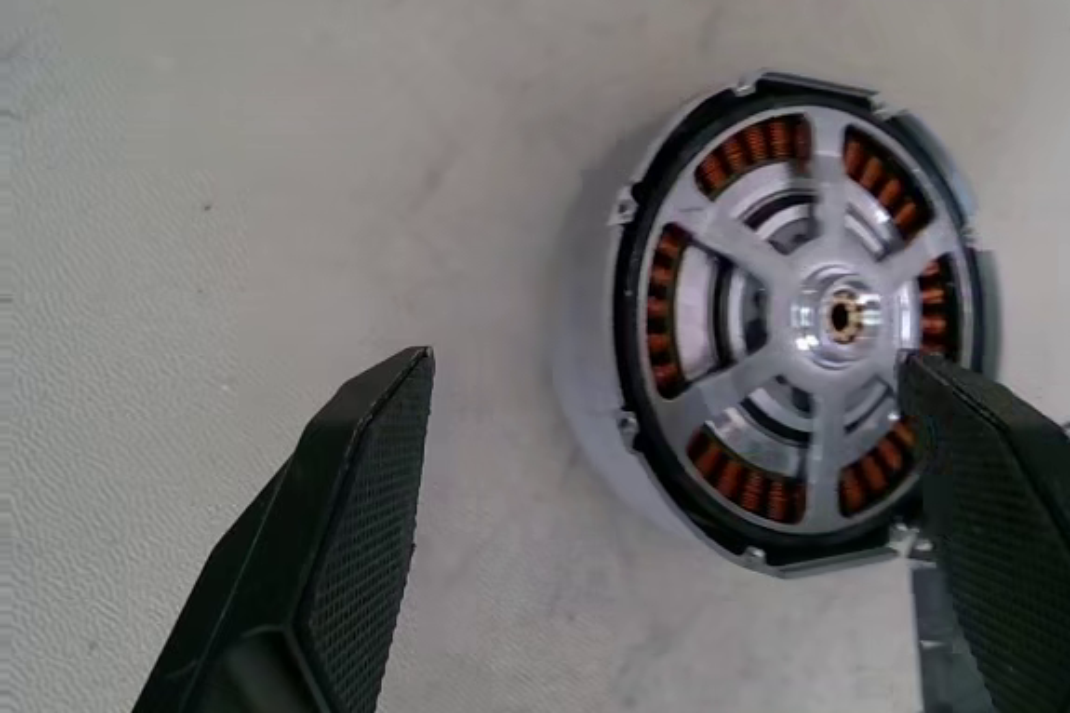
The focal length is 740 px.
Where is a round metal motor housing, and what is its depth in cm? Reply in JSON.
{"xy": [771, 242], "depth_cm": 13.6}
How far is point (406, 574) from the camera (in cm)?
8.7
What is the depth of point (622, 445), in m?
0.12
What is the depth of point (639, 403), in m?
0.13
